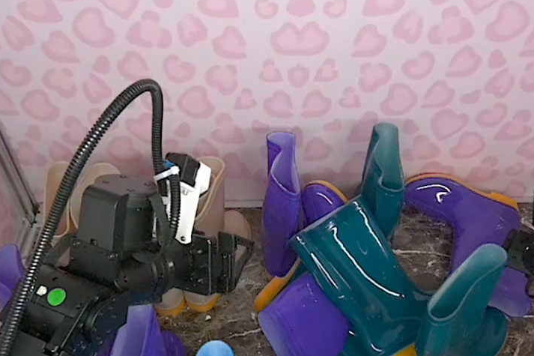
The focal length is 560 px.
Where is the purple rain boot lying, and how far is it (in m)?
(289, 208), 0.907 m
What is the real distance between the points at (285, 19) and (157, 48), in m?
0.233
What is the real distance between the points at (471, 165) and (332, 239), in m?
0.436
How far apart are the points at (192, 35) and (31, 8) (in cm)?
26.6
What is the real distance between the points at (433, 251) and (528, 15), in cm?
46.0
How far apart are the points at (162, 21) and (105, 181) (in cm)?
56.1
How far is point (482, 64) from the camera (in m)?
1.022
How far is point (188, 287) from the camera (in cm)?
61.3
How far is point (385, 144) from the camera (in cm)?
98.6
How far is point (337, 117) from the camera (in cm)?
110.7
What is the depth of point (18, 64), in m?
1.018
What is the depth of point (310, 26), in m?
0.970
